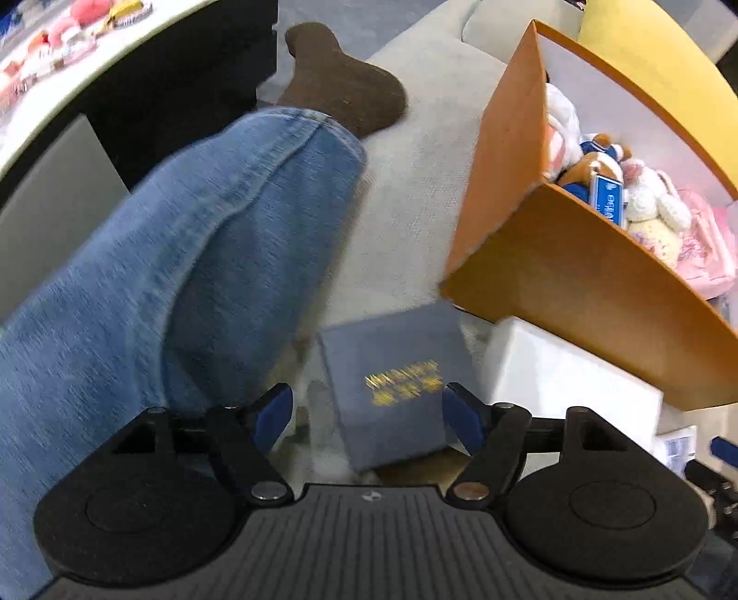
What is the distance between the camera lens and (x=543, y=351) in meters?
0.180

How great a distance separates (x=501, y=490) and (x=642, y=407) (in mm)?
203

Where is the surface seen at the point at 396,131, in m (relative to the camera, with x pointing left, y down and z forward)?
(-0.018, -0.149, 0.257)

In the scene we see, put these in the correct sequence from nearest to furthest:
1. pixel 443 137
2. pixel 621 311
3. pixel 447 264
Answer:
pixel 621 311, pixel 447 264, pixel 443 137

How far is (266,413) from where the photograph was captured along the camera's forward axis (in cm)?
10.4

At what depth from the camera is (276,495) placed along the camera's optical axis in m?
0.060

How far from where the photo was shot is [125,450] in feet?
0.225

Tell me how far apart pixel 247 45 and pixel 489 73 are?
0.478m

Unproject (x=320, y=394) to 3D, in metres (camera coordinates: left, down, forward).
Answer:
(0.030, 0.045, 0.184)

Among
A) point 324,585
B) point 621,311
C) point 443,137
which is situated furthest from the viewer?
point 443,137

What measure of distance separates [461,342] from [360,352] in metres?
0.052

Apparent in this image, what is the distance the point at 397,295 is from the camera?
211mm

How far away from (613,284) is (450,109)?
0.241 meters

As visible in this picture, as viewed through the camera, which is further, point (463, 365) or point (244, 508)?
point (463, 365)

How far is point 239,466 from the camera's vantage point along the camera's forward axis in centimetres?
6.8

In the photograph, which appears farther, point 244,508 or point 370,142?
point 370,142

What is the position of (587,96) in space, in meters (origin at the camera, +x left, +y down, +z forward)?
(-0.174, -0.178, 0.202)

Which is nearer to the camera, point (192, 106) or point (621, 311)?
point (621, 311)

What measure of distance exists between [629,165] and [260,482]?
30.5 centimetres

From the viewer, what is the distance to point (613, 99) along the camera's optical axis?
7.62 inches

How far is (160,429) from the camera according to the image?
0.077 metres

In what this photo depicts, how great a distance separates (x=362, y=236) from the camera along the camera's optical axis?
22.0cm

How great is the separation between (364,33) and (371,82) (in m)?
1.086
